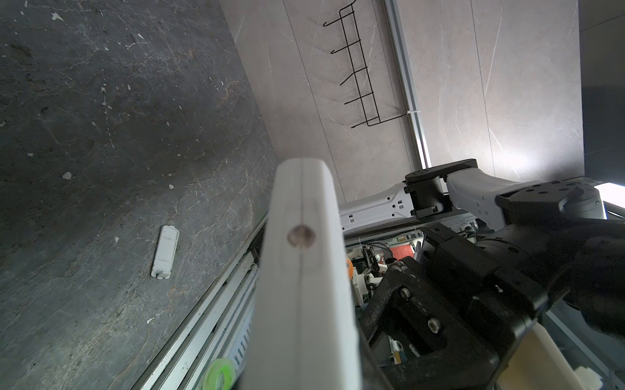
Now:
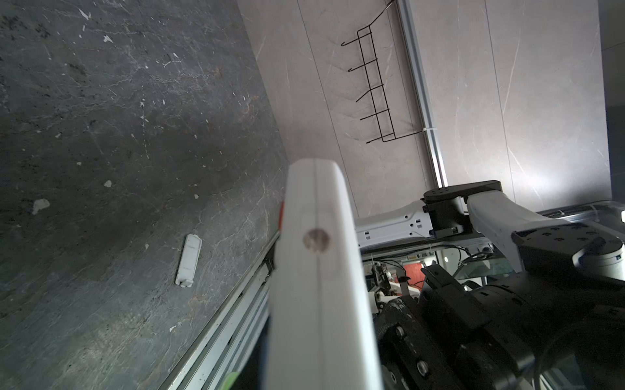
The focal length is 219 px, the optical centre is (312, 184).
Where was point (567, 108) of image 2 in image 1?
[545, 87]
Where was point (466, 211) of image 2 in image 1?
[445, 191]
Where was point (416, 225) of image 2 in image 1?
[398, 205]
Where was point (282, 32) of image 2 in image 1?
[261, 12]
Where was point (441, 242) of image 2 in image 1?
[425, 223]
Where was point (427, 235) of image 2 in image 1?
[408, 215]
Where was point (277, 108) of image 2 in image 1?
[259, 93]
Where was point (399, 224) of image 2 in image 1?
[382, 206]
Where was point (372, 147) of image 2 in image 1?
[357, 131]
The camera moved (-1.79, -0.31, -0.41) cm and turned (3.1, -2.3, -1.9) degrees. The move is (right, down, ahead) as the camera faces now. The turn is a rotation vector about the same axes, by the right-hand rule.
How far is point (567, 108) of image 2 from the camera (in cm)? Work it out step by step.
Same point in image 1: (545, 87)
Lens distortion: small, but non-square pixels can throw off triangulation
Depth by eye ≈ 64.2 cm
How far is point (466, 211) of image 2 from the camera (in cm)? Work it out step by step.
Same point in image 1: (445, 191)
Lens distortion: small
Corrected for the turn = (445, 191) rotated by (-3.1, 2.3, 1.9) degrees = (457, 208)
Parallax in x = 457 - 466 = -9 px, too small to triangulate
Depth by eye ≈ 41.2 cm
